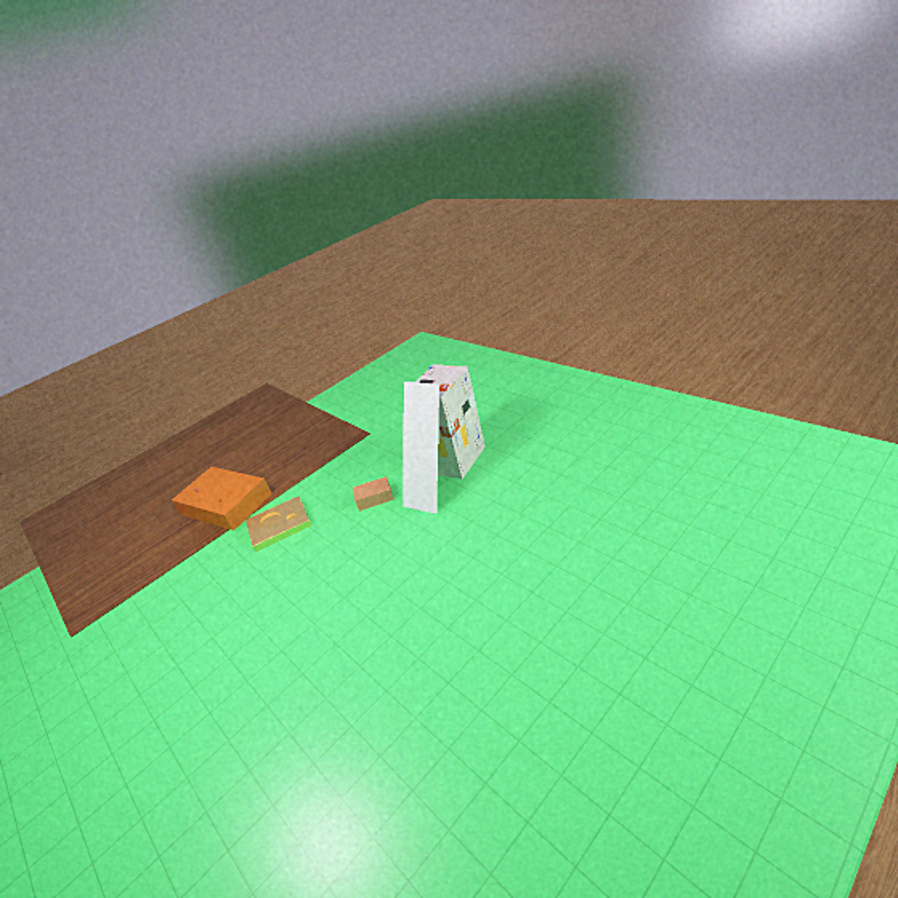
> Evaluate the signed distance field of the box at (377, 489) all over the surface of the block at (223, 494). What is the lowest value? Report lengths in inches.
6.0
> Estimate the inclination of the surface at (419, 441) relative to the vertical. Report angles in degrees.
27
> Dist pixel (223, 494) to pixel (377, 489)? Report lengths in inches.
9.8
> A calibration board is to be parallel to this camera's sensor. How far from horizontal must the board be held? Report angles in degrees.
55
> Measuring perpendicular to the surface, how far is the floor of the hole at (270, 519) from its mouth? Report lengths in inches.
0.2
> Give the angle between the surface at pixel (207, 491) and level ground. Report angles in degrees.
0
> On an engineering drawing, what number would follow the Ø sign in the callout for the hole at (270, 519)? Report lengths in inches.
1.3
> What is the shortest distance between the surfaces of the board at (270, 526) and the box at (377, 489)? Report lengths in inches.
2.8
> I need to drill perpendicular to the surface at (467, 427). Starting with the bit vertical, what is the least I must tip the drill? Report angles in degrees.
90
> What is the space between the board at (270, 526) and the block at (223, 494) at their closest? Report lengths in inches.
0.5
